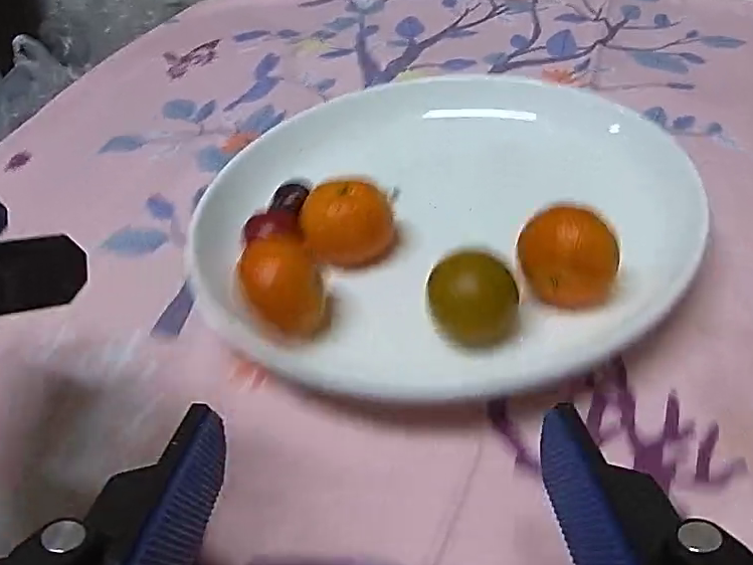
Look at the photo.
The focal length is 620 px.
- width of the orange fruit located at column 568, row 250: 4.1 cm
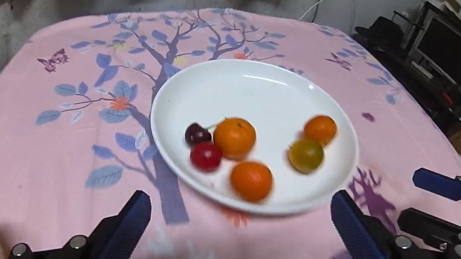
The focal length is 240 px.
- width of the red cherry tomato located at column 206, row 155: 3.0 cm
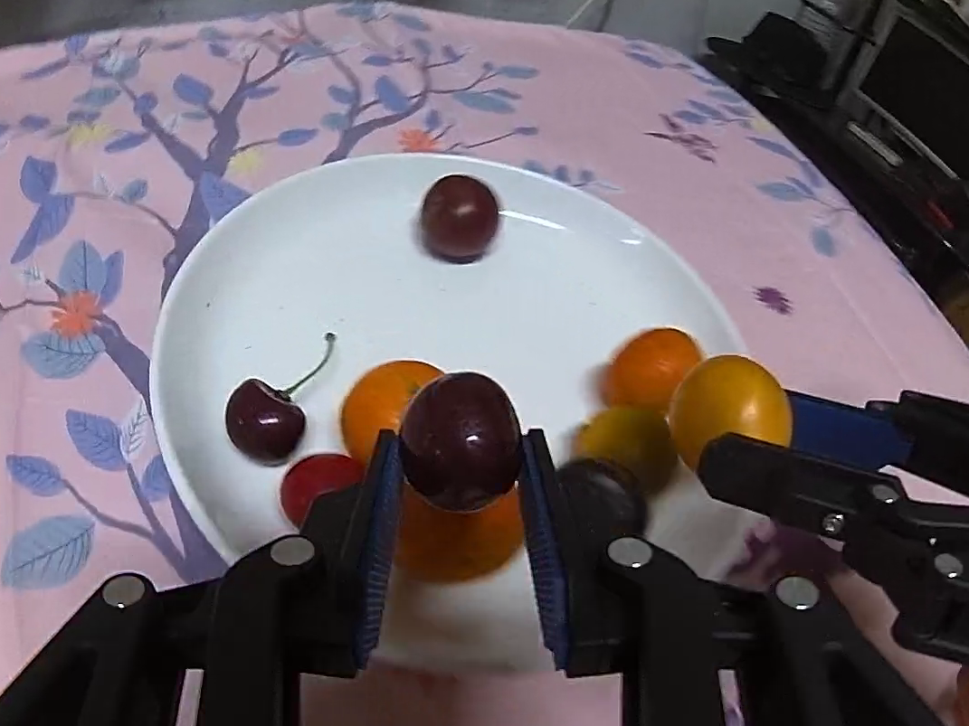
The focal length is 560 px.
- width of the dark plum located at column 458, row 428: 2.5 cm
